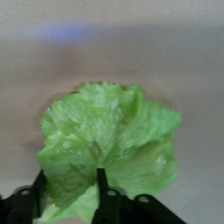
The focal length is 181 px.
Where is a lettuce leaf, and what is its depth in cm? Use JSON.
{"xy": [108, 140], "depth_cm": 13.6}
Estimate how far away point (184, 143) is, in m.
0.162
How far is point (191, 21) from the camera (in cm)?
11.8
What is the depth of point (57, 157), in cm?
13.8
